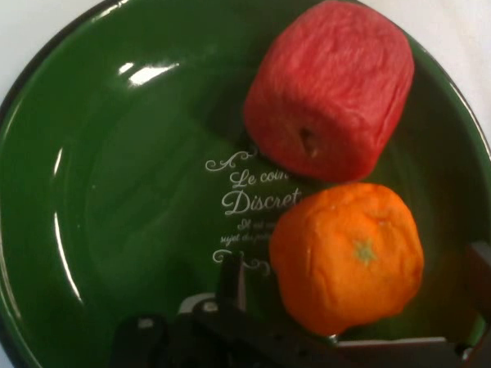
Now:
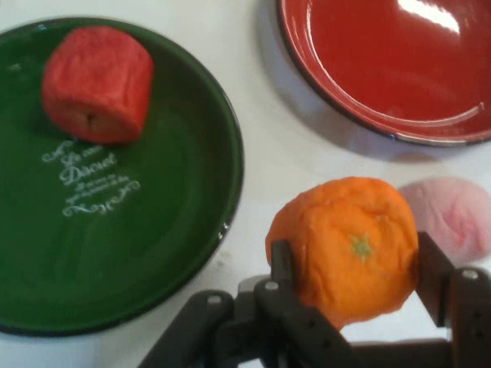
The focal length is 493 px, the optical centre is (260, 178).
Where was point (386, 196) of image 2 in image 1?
moved
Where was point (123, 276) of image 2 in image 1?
out of view
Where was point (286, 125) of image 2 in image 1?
out of view
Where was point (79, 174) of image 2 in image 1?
[248, 205]
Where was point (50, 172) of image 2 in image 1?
[211, 188]
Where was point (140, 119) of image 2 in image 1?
[375, 161]
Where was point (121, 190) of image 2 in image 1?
hidden
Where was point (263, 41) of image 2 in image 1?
out of view
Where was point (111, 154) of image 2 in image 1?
[297, 192]
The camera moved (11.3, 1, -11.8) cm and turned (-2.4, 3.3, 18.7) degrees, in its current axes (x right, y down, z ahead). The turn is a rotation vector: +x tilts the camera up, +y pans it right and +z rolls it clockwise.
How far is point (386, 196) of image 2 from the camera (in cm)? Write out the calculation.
In image 1: it moved, so can't triangulate
Depth ≈ 17.6 cm
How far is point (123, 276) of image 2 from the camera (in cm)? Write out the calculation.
In image 1: out of view, so can't triangulate
Depth ≈ 33.5 cm
